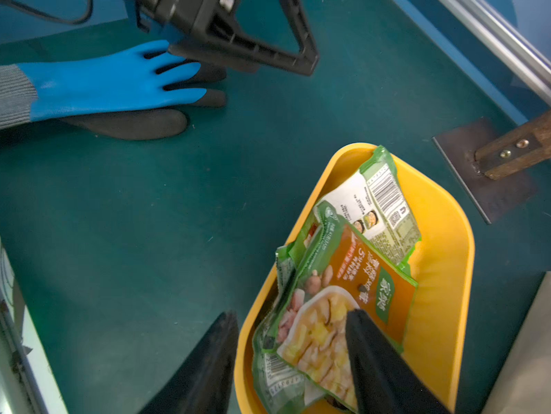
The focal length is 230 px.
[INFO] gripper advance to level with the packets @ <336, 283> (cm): 8.3
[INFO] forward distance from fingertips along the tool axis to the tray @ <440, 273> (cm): 12.9
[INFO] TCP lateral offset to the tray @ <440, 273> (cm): right 16.5
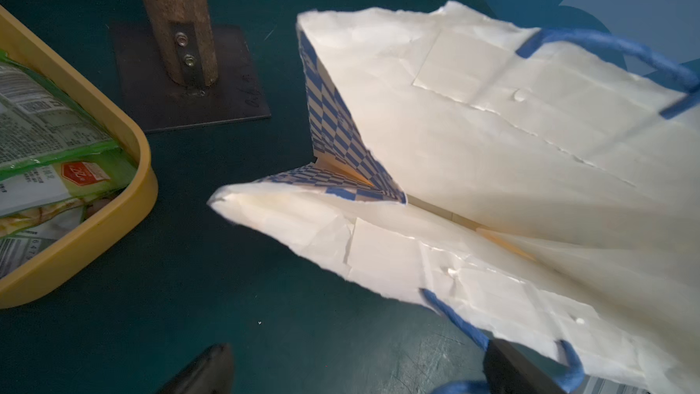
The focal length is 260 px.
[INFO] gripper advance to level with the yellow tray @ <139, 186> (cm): 11.1
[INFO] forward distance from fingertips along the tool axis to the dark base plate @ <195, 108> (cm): 22.9
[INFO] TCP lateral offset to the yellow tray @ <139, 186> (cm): left 16.1
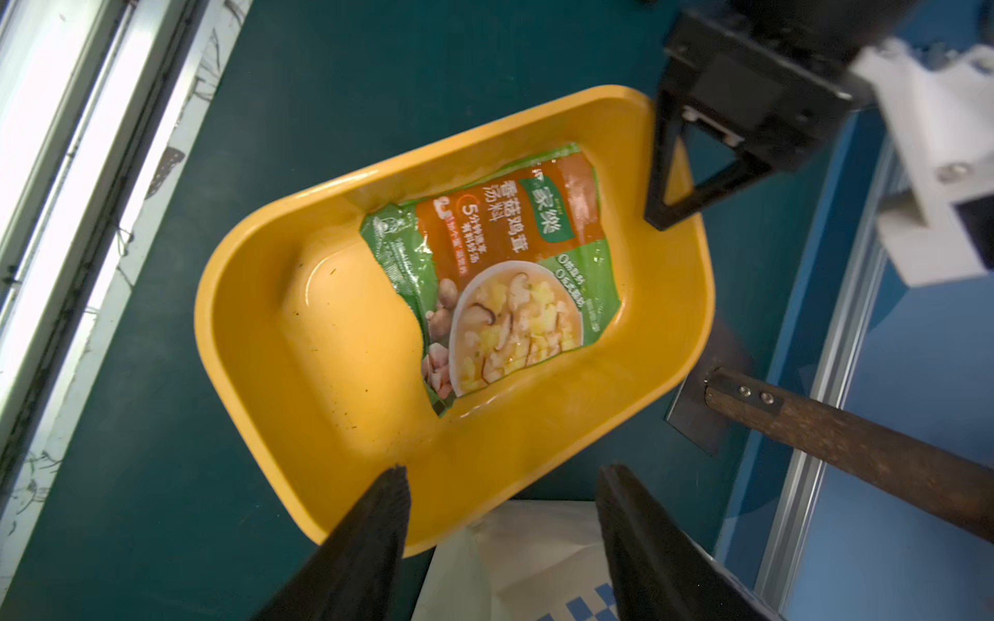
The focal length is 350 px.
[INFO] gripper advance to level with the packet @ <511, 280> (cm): 14.8
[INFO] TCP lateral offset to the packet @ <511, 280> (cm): right 0.8
